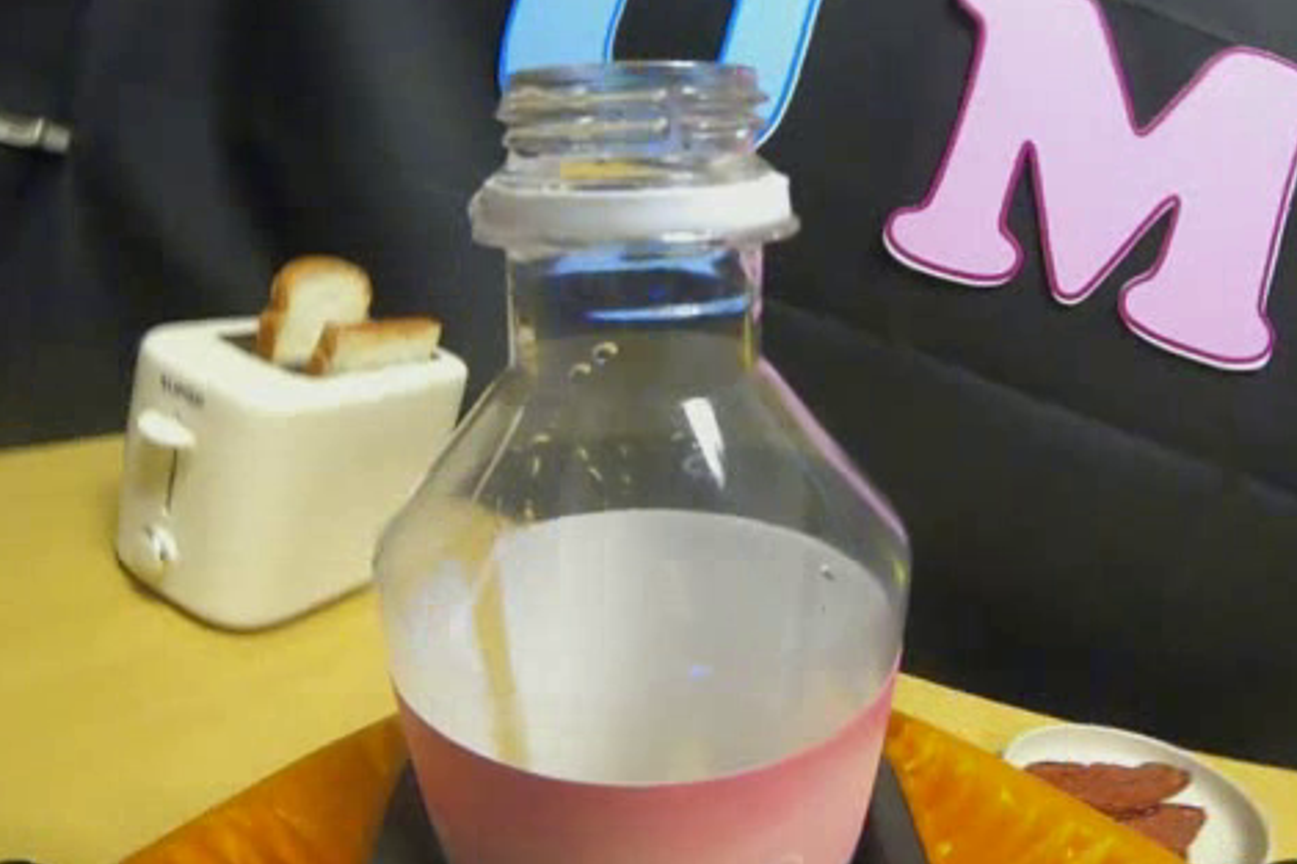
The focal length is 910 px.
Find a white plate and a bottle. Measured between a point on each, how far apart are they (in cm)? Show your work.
White plate: at (1232, 846), depth ~ 39.4 cm
Bottle: at (641, 547), depth ~ 8.5 cm
Offset across the image ~ 47.2 cm
Depth offset = 39.4 - 8.5 = 30.9 cm
Straight-line distance = sqrt(offset across the image**2 + depth offset**2) = sqrt(47.2**2 + 30.9**2) = 56.4 cm
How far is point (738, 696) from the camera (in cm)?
8.4
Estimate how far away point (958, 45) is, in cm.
70.7
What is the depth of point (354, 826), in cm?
10.0
